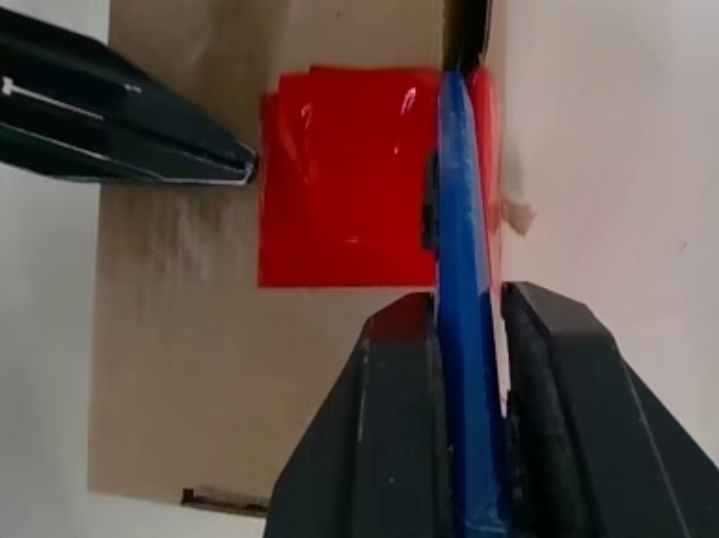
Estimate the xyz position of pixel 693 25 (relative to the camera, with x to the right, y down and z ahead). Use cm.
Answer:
(9.3, -6.8, 19.6)

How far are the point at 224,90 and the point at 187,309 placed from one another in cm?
5.0

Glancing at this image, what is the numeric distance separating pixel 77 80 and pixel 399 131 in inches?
2.74

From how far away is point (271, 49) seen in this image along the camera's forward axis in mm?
164

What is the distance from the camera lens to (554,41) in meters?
0.209

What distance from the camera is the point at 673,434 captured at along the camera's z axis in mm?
65

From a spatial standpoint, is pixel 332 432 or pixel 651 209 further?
pixel 651 209

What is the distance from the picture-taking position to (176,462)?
16.7 centimetres

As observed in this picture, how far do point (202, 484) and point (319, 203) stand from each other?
0.215ft

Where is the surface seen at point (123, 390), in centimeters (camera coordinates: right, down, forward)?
(-5.2, 2.7, 17.3)

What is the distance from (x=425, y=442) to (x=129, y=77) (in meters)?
0.123

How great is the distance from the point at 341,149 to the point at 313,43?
0.025m

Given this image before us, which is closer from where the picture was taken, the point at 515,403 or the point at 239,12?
the point at 515,403

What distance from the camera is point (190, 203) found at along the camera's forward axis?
0.170 meters

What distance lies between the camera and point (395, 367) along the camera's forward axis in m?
0.073

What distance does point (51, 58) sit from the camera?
0.161m

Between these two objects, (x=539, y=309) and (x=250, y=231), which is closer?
(x=539, y=309)

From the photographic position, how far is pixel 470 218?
3.77 inches

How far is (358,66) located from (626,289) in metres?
0.100

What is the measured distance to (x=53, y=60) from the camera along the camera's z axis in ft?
0.529

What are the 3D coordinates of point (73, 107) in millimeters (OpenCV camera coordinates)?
(-61, -35, 164)
